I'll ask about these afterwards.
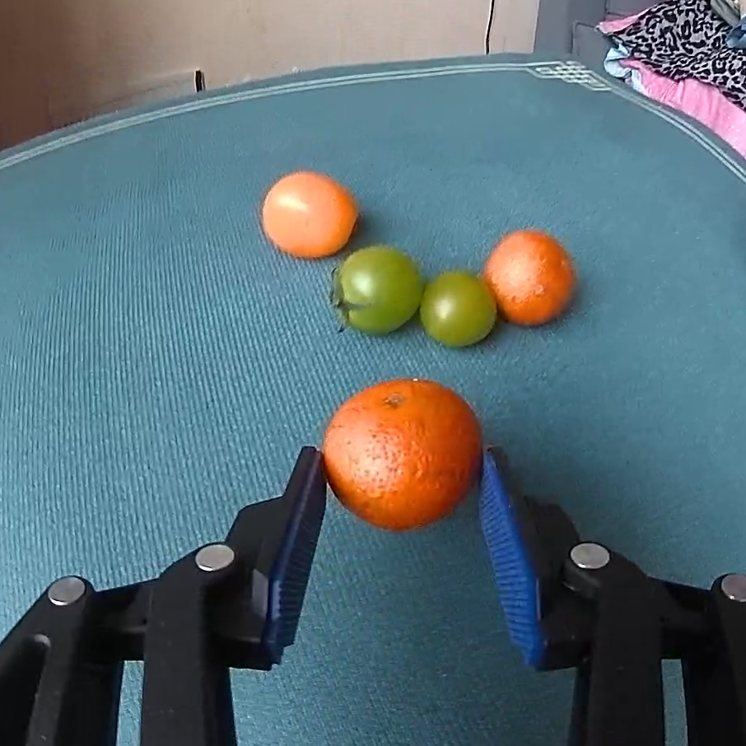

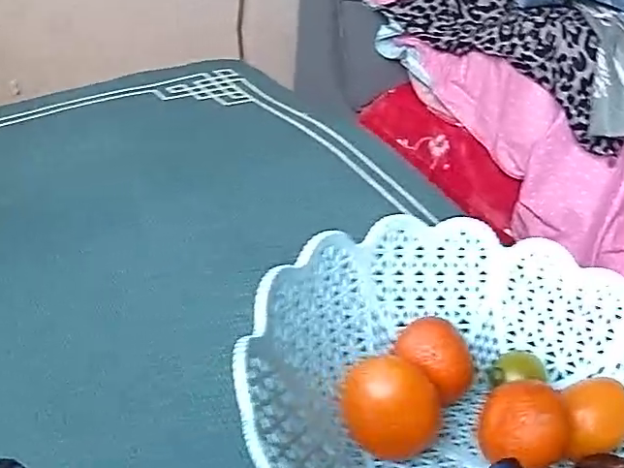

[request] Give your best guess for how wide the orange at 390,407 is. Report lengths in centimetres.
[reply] ~3.9cm
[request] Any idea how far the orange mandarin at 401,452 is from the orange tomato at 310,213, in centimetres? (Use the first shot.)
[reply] ~13.2cm
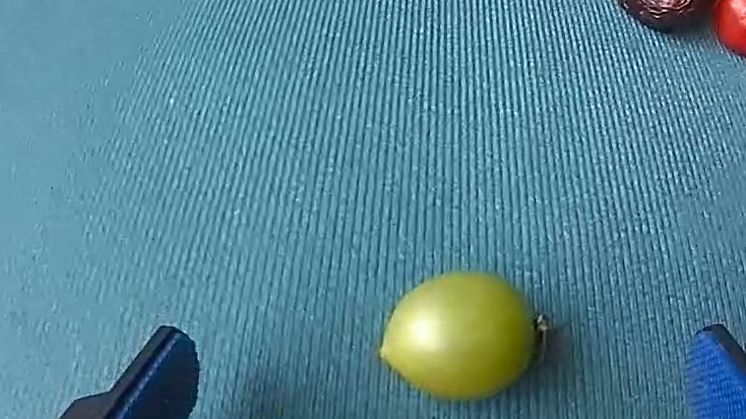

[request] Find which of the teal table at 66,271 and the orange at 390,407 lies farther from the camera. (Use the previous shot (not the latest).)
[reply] the teal table
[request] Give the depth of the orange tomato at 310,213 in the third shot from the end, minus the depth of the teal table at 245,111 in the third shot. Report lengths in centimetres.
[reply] 3.5cm
